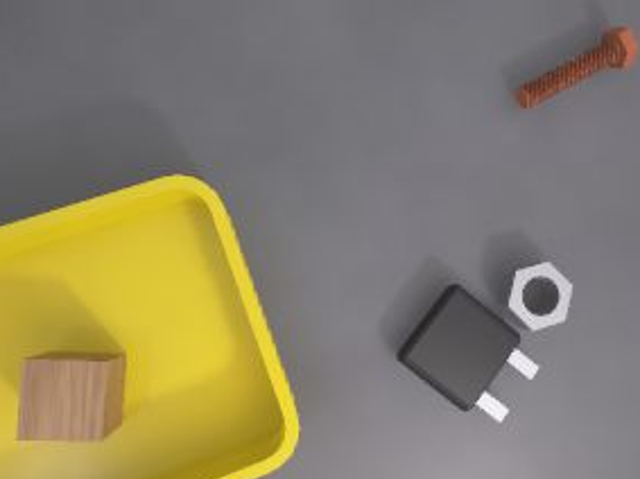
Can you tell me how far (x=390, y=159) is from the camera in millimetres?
253

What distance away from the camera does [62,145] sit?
0.244 m

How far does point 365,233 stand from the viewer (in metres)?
0.250

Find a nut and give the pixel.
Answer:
(550, 303)

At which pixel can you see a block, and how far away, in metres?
[71,396], 0.207 metres

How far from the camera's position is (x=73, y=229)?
0.229m

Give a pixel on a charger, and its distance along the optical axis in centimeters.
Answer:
(464, 351), 23.4 centimeters

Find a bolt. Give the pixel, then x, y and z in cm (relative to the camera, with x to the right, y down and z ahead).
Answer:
[607, 53], at (12.4, -8.0, 25.2)

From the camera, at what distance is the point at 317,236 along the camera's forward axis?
24.8 cm

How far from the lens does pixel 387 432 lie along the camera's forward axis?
243 millimetres
